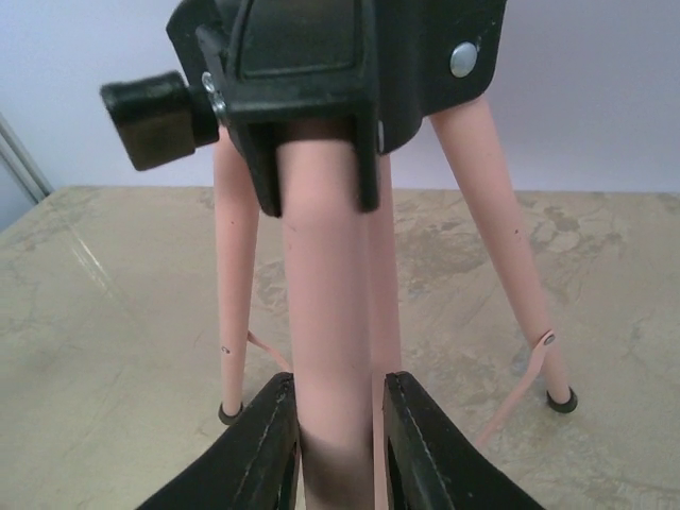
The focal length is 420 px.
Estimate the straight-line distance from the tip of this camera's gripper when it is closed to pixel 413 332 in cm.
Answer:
29.3

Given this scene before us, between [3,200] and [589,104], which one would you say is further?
[3,200]

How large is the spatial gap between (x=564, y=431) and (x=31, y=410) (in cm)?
44.6

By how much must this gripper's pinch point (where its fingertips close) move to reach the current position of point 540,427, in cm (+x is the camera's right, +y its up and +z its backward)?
(14.4, -9.3, -20.3)

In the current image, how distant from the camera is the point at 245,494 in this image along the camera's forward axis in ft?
0.18

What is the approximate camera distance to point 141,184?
0.67 meters

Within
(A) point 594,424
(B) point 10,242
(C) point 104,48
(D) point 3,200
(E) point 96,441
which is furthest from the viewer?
(D) point 3,200

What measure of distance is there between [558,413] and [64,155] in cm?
75.7

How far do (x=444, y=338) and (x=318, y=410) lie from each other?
30.5 cm

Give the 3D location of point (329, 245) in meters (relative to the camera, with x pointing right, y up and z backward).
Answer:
(-0.002, 0.001, -0.071)

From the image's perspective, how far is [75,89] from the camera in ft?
1.88

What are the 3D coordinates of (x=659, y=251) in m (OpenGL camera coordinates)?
(0.318, 0.002, -0.410)

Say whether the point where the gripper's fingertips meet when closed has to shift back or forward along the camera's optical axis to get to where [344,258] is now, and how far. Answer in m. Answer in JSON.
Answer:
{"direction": "back", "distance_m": 0.024}

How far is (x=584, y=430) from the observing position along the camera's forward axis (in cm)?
29.2

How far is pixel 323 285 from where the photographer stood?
0.240ft

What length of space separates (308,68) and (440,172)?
0.49 m

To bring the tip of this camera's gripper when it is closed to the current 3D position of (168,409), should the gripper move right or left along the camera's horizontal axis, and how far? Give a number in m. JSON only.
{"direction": "left", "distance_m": 0.147}

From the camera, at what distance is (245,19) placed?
6.8 centimetres

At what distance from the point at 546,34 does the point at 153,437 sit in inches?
20.14

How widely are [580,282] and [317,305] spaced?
397 mm

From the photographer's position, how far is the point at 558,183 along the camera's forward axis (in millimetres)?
501

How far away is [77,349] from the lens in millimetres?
419

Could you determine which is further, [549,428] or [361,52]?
[549,428]

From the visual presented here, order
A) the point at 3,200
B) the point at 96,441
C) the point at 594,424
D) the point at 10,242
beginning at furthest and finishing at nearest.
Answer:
1. the point at 3,200
2. the point at 10,242
3. the point at 96,441
4. the point at 594,424

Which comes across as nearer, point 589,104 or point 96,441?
point 96,441

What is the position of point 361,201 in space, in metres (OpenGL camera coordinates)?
(0.004, 0.009, -0.071)

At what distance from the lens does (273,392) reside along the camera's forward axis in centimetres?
8.1
